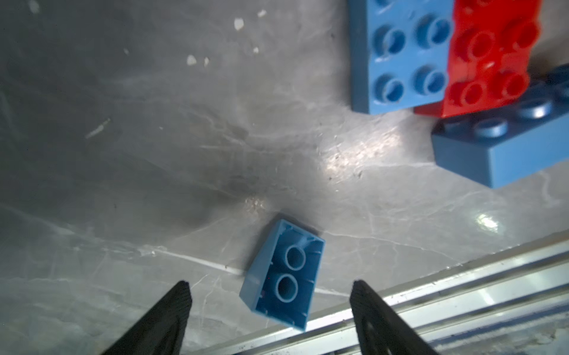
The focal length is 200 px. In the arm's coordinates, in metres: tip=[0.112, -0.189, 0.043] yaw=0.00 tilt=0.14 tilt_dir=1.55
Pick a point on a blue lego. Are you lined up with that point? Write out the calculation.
Blue lego: at (277, 289)
Spot straight below the gripper: (272, 265)
Gap right in the image: about 0.002 m
Gap up in the image: about -0.009 m
Image right, in the arm's axes = (cos(yaw), sin(yaw)) = (cos(0.00), sin(0.00)) = (1.000, 0.000)
Image up, in the arm's axes = (-sin(yaw), cos(yaw)) = (0.000, 1.000)
Move = gap right * image right + gap up * image up = 0.002 * (1.000, 0.000) + (-0.009) * (0.000, 1.000) = (0.002, -0.009) m
Target = tip + move = (0.112, -0.189) + (0.002, -0.009) = (0.114, -0.198) m
Length of the move = sqrt(0.002^2 + (-0.009)^2) = 0.009 m
Lined up (within 0.02 m)? 0.009 < 0.02, so yes
